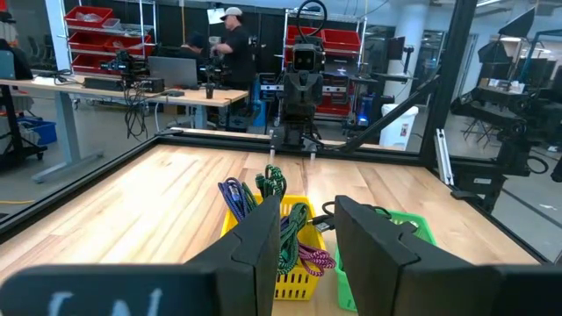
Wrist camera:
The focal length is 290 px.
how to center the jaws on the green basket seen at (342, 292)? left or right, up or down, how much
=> 2.0 inches right, 6.7 inches down
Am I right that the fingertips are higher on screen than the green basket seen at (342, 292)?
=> yes
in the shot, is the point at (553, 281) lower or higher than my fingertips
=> lower
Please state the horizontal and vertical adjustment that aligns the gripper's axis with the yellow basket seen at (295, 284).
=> 0.1 inches right, 6.4 inches down
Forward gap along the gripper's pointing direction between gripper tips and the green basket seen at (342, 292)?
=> 5.1 inches
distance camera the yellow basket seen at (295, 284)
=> 11.4 inches
